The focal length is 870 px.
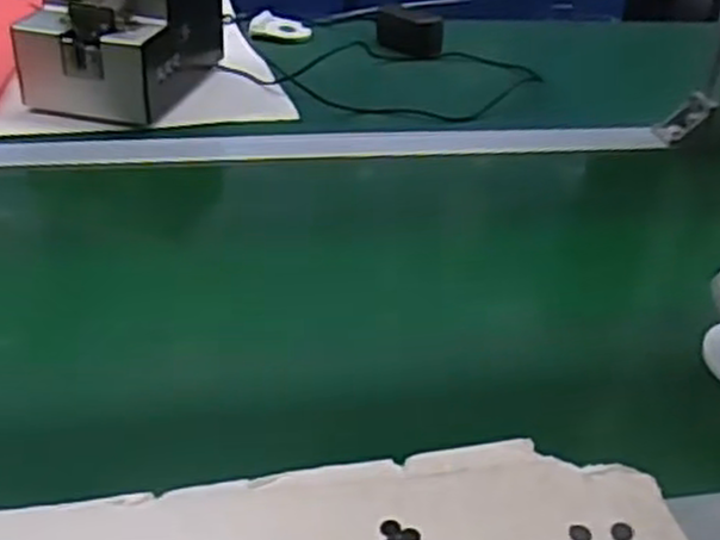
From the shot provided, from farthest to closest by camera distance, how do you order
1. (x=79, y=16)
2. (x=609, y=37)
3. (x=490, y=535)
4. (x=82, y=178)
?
(x=82, y=178) > (x=609, y=37) > (x=79, y=16) > (x=490, y=535)

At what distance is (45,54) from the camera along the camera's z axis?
75.6 cm

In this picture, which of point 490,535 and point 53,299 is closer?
point 490,535

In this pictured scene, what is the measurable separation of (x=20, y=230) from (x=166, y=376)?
0.984ft

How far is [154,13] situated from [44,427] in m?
0.770

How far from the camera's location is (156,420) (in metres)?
1.337

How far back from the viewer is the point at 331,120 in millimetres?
833

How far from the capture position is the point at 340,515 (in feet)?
1.371

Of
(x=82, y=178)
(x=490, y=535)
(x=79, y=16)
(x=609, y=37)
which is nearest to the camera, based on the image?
(x=490, y=535)

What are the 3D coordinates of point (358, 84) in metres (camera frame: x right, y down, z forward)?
(-0.002, -0.196, 0.919)

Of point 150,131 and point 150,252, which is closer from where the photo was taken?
point 150,131

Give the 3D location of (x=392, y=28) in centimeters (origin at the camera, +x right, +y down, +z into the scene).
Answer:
(3.8, -28.4, 102.3)

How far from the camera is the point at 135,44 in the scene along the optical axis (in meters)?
0.734

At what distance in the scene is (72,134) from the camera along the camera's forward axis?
0.788 metres

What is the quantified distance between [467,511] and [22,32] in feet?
1.879

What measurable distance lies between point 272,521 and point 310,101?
20.51 inches

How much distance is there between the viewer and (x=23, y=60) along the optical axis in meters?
0.764

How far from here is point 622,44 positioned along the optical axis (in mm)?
1107

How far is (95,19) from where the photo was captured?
2.438 ft

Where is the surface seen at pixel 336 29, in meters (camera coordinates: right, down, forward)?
(-0.028, -0.286, 1.035)

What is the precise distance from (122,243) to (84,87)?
0.529m

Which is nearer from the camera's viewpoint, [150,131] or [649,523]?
[649,523]

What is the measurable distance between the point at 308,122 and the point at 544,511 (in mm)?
487
